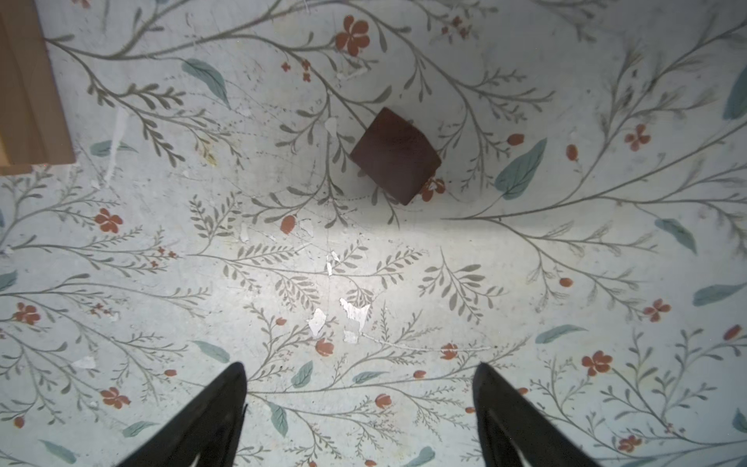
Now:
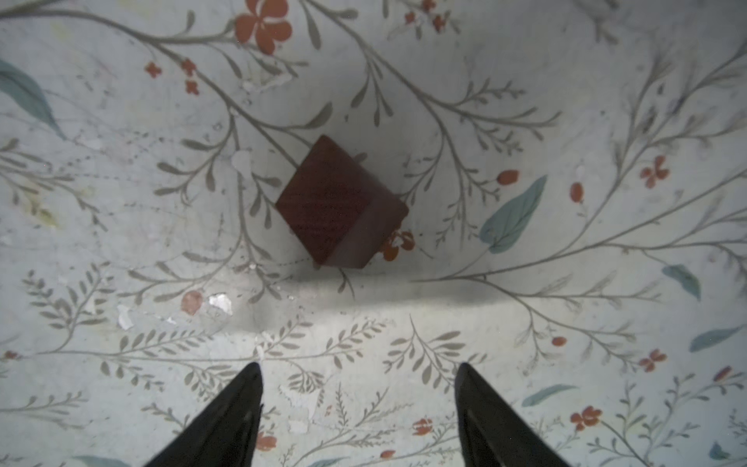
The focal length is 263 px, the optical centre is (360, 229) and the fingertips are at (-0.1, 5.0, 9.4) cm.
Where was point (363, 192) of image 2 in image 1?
[410, 148]
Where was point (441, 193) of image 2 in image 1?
[465, 150]
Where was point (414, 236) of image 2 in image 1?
[445, 182]
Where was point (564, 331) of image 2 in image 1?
[570, 273]
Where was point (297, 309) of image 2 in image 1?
[357, 235]
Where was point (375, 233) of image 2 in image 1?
[417, 179]
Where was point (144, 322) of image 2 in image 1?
[256, 237]
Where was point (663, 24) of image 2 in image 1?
[630, 27]
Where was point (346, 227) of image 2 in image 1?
[397, 173]
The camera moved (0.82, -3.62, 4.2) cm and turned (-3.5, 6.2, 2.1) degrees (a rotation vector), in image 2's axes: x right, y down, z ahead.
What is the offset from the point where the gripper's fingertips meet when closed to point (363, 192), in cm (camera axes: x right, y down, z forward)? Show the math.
In image 1: (410, 148)
Lens distortion: small, but non-square pixels can throw off triangulation
Estimated depth: about 7.6 cm
Right of the camera = (x - centre x) * depth / focal length = (363 - 360) * 7.6 / 263 = 0.1 cm
Down from the camera = (y - centre y) * depth / focal length = (192 - 229) * 7.6 / 263 = -1.1 cm
Offset = (right, down, depth) - fingertips = (0.1, -1.1, 7.6) - (-0.1, 5.0, 9.4) = (0.2, -6.1, -1.8) cm
Is that point where the fingertips would close? no
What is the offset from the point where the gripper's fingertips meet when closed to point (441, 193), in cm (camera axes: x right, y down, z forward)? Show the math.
In image 1: (465, 150)
Lens distortion: small, but non-square pixels can throw off triangulation
Estimated depth: about 9.8 cm
Right of the camera: about 3.0 cm
Down from the camera: about -1.2 cm
Offset = (right, down, depth) - fingertips = (3.0, -1.2, 9.8) - (-0.1, 5.0, 9.4) = (3.1, -6.2, 0.4) cm
Is that point where the fingertips would close? no
